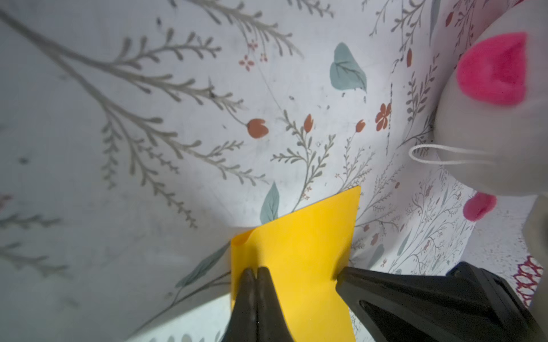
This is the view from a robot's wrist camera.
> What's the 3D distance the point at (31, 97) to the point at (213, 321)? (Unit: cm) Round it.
10 centimeters
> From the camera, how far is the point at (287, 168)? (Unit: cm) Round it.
9 centimeters
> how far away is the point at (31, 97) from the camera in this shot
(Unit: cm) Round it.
4 centimeters
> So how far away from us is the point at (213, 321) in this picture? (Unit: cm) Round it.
9 centimeters
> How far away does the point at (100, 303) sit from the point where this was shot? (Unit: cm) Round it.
6 centimeters
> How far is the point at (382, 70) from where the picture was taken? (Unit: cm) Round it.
11 centimeters
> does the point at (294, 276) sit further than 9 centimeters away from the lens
Yes
